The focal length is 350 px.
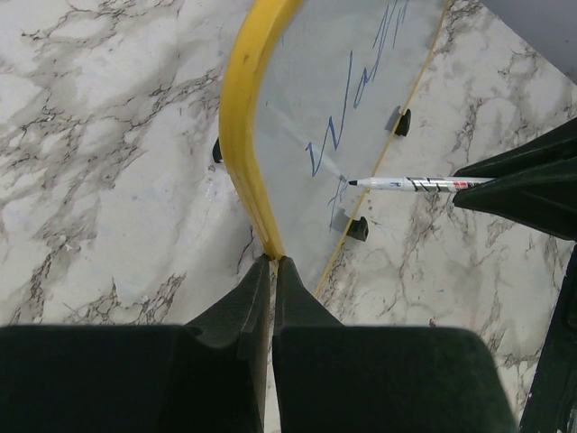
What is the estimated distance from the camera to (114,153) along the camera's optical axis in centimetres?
31.7

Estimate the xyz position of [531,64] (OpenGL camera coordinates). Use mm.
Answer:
(352, 229, -513)

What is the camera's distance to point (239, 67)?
3.50 inches

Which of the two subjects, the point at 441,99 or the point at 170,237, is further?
the point at 441,99

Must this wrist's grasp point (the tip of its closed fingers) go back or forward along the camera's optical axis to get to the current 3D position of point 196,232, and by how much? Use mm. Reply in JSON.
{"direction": "forward", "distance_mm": 173}

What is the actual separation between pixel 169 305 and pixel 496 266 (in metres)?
0.362

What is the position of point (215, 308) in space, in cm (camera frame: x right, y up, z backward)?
(-1.9, -2.3, -9.1)

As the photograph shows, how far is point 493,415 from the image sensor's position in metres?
0.029

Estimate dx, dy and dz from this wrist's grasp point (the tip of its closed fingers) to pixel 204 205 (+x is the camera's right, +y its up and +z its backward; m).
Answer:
(-0.075, 0.033, -0.181)

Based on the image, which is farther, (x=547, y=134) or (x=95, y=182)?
(x=95, y=182)

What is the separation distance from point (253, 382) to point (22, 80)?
14.57 inches

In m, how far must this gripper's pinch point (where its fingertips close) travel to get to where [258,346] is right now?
0.109

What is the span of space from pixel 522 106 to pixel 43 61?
573 millimetres

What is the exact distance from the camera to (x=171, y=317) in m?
0.301

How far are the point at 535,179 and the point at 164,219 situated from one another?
28.1 cm

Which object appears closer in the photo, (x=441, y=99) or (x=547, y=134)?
(x=547, y=134)

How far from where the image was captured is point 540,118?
0.491m

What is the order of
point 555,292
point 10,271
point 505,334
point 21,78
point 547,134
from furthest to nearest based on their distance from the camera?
point 555,292 > point 505,334 > point 21,78 > point 10,271 > point 547,134

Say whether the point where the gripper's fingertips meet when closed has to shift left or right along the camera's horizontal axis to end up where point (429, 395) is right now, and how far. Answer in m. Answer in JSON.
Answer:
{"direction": "right", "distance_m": 0.018}

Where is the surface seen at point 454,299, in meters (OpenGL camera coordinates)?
(0.179, -0.086, -0.385)

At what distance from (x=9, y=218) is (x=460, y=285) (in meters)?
0.436

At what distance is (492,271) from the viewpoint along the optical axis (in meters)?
0.407

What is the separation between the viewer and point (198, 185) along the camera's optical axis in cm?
33.3

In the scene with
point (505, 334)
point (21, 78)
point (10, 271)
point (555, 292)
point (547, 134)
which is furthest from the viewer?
point (555, 292)

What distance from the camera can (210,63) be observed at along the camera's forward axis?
0.365 m

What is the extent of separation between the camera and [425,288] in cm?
37.7

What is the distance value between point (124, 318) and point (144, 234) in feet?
0.238
